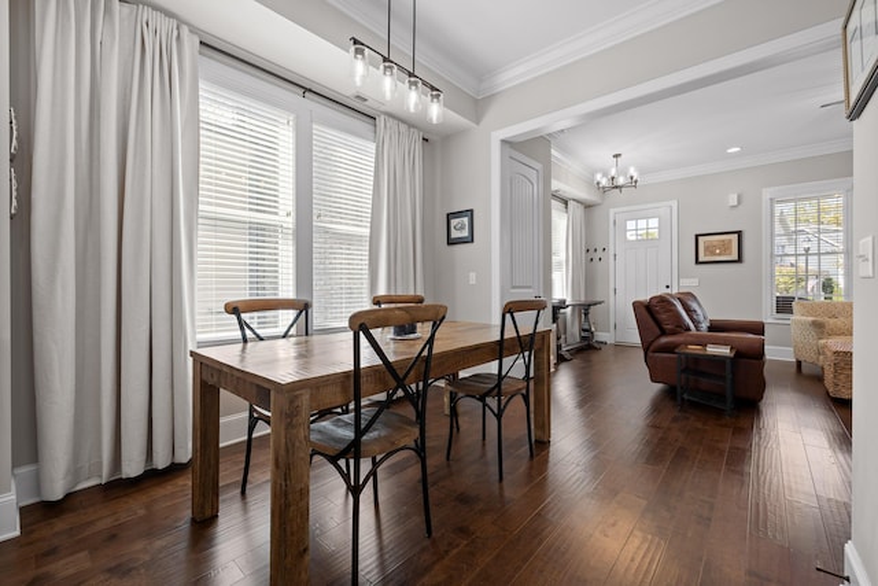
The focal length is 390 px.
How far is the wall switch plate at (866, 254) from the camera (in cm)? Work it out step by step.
Edges: (865, 236), (865, 278)
Actual size ≈ 12.2 cm
Apparent size = 278 - 236 = 42 px
Depth = focal length × actual size / apparent size = 390 × 12.2 / 42 = 113.3 cm
